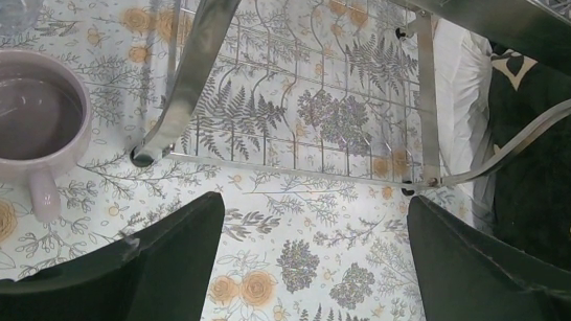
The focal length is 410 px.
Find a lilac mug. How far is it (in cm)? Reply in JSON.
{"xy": [38, 112], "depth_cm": 37.1}
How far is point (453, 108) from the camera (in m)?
0.704
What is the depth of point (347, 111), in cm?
58.8
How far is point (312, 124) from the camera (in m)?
0.549
